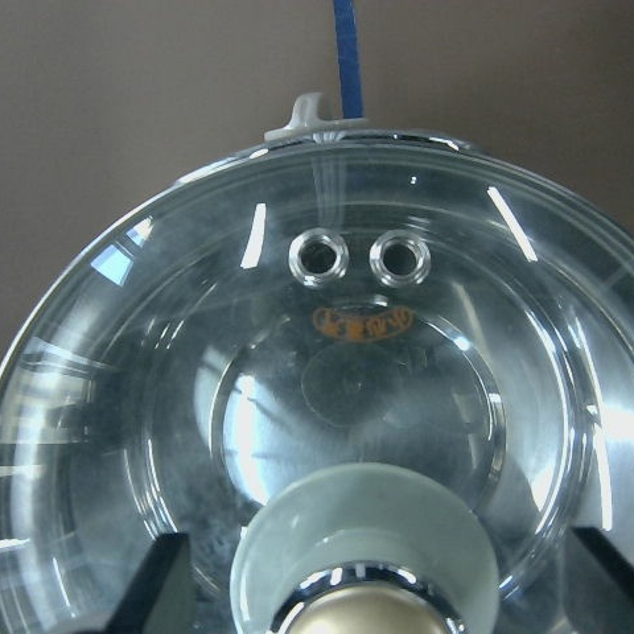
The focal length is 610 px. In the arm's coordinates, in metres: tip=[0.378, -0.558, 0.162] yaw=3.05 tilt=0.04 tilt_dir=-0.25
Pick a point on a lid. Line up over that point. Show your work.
Lid: at (551, 346)
Going straight down, the gripper lands at: (372, 542)
Error right in the image ≈ 0.077 m
Error up in the image ≈ 0.037 m
Image right, in the arm's axes = (cos(yaw), sin(yaw)) = (cos(3.05), sin(3.05)) = (-0.996, 0.091)
Image up, in the arm's axes = (-sin(yaw), cos(yaw)) = (-0.091, -0.996)
Move = error right * image right + error up * image up = 0.077 * (-0.996, 0.091) + 0.037 * (-0.091, -0.996) = (-0.080, -0.030) m
Goal = tip + move = (0.378, -0.558) + (-0.080, -0.030) = (0.298, -0.588) m
Length of the move = sqrt((-0.080)^2 + (-0.030)^2) = 0.085 m
Lined up before the move (within 0.02 m)? 0.085 >= 0.02, so no
